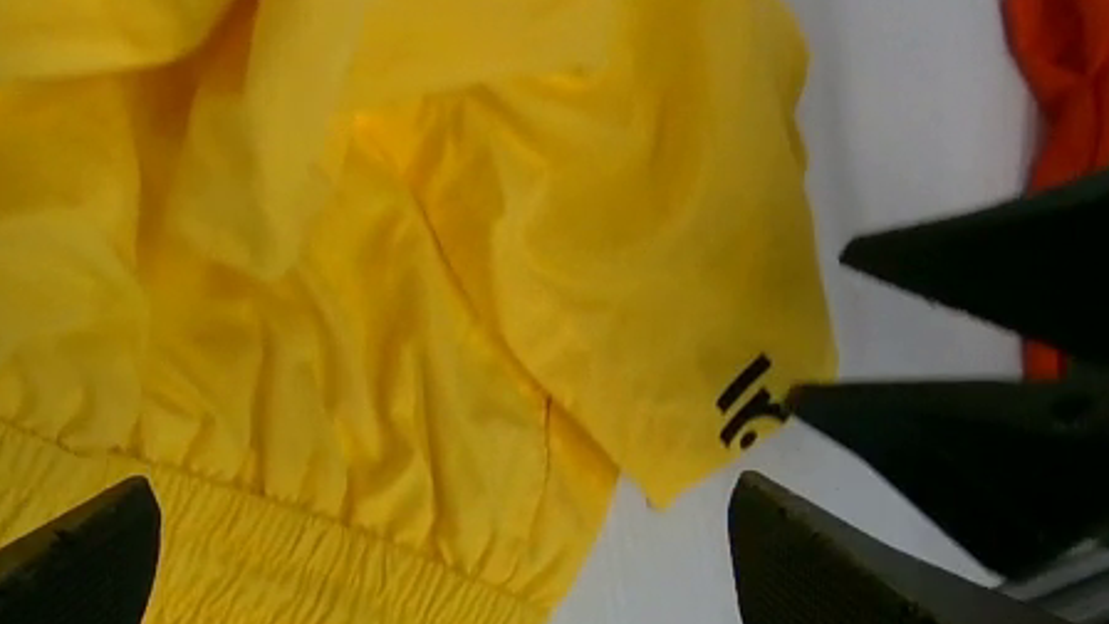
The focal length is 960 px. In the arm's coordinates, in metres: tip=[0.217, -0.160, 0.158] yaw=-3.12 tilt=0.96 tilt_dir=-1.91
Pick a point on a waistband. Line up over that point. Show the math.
Waistband: pixel (273, 568)
Spot straight below the gripper: (226, 430)
Gap right in the image: about 0.014 m
Gap up in the image: about -0.040 m
Image right, in the arm's axes = (cos(yaw), sin(yaw)) = (cos(-3.12), sin(-3.12)) = (-1.000, -0.022)
Image up, in the arm's axes = (-sin(yaw), cos(yaw)) = (0.022, -1.000)
Move = gap right * image right + gap up * image up = 0.014 * (-1.000, -0.022) + (-0.040) * (0.022, -1.000) = (-0.015, 0.040) m
Target = tip + move = (0.217, -0.160) + (-0.015, 0.040) = (0.202, -0.120) m
Length of the move = sqrt((-0.015)^2 + 0.040^2) = 0.043 m
Lined up before moving (within 0.02 m)? 0.043 >= 0.02, so no
